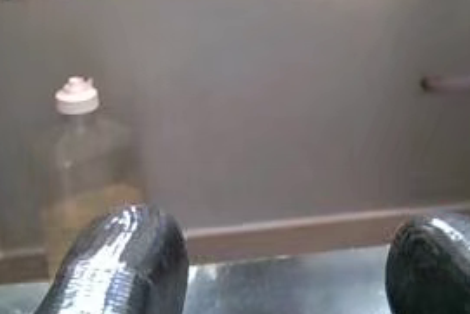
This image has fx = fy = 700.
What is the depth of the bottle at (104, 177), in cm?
51.9
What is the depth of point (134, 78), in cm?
54.2
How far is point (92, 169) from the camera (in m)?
0.496
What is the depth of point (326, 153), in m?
0.594
